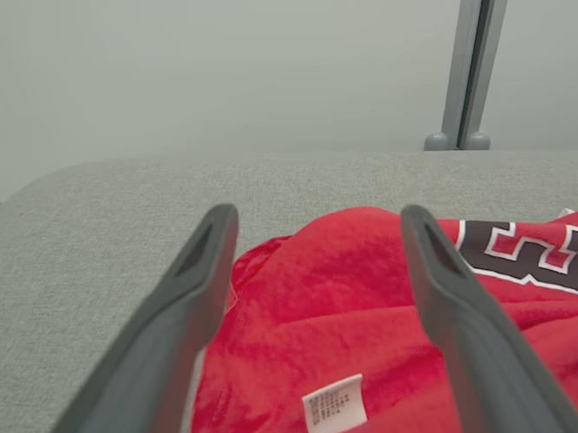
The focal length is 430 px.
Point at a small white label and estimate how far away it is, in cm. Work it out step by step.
Position in the image: (330, 403)
Edges: (306, 420), (361, 398)
Apparent size = √((361 - 306)² + (420 - 398)²) = 59 px
Real size ≈ 2.5 cm
Distance = focal length × real size / apparent size = 430 × 2.5 / 59 = 18.2 cm
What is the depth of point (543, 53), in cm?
64.0
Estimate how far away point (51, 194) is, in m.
0.40
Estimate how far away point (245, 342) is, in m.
0.23
